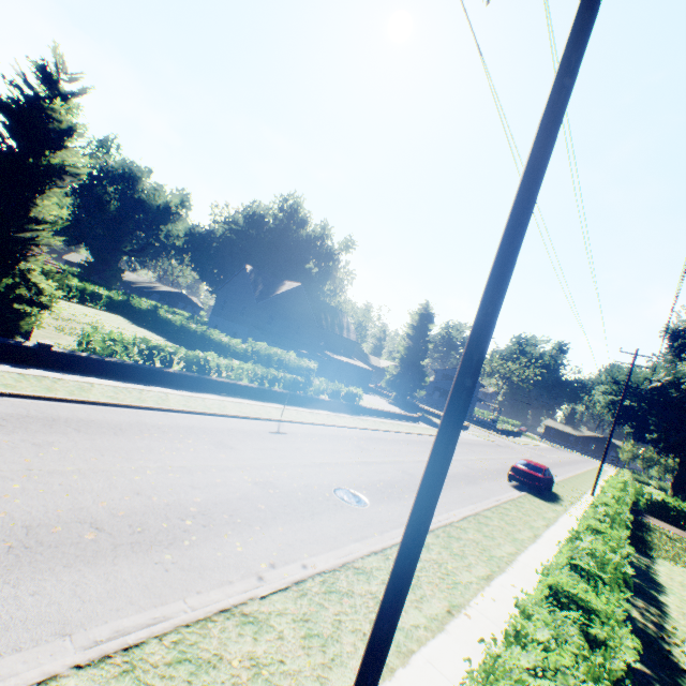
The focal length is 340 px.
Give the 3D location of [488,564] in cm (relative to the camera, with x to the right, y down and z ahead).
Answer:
(381, 580, 899)

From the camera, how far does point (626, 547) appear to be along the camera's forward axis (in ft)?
28.5

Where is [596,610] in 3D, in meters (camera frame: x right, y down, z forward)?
(3.86, 4.07, 5.22)

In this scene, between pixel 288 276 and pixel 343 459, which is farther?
pixel 288 276

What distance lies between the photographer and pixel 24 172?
37.3ft

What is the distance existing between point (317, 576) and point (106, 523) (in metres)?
3.78

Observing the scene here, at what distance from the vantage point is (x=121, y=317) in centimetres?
3866

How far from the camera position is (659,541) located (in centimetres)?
1895

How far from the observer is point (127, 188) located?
6556 centimetres

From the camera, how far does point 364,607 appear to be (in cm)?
584

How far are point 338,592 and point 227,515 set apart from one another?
283 centimetres

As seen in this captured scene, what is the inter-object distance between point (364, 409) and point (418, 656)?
74.1 feet

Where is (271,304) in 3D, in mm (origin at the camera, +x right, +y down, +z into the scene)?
(-8942, -4774, 43031)

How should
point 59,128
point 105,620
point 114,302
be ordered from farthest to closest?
point 114,302
point 59,128
point 105,620

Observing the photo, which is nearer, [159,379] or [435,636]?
[435,636]

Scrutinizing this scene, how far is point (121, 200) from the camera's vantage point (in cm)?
6322

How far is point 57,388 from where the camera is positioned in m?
10.9

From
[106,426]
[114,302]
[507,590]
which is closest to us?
[507,590]

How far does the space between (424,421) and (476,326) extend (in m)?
37.7

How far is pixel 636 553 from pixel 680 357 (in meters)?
36.2

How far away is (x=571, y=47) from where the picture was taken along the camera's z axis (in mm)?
3430

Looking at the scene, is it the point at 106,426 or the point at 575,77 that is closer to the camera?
the point at 575,77

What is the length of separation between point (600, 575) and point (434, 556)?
3.38 metres
